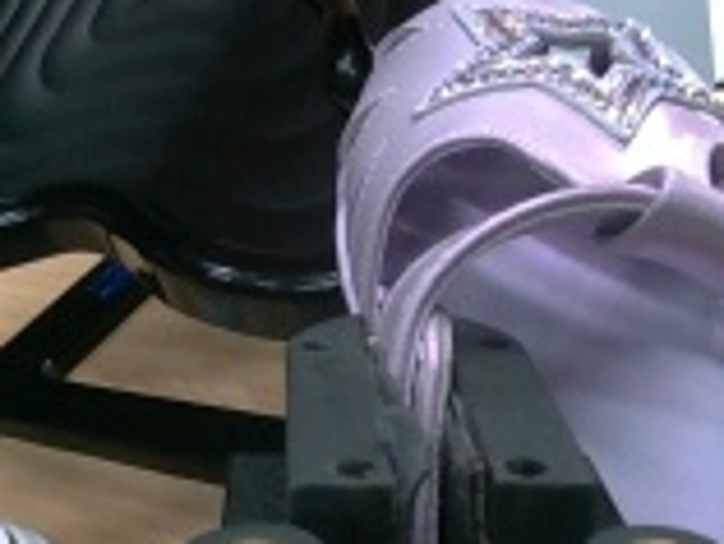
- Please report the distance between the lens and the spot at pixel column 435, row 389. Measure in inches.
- 3.8in
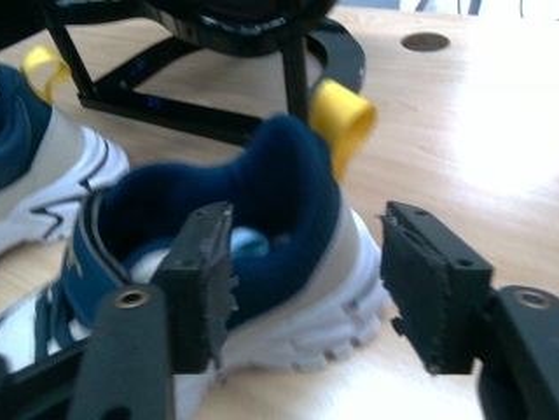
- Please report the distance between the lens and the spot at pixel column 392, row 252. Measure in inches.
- 3.7in
